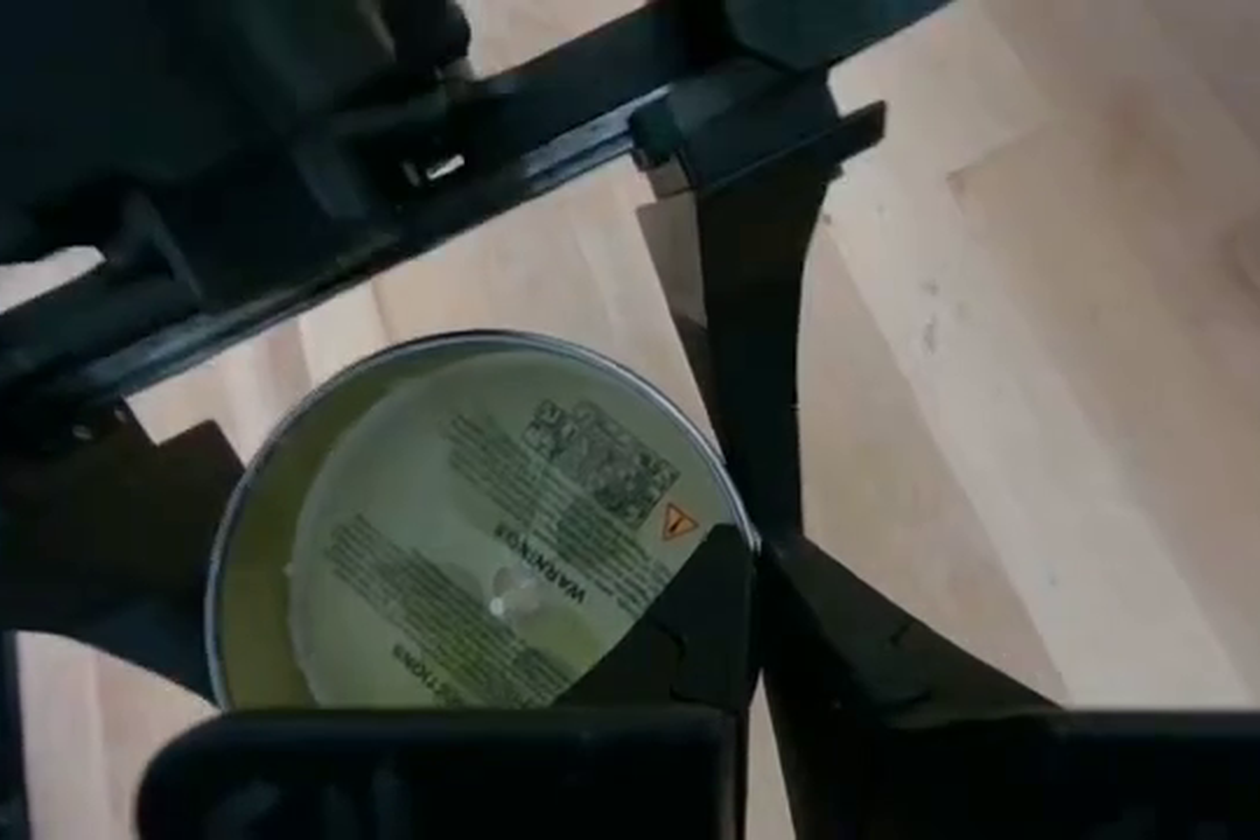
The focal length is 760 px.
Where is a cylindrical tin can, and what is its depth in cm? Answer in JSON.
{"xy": [486, 493], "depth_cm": 12.4}
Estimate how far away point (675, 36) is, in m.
0.107
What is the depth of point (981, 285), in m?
0.274
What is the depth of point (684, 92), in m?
0.106
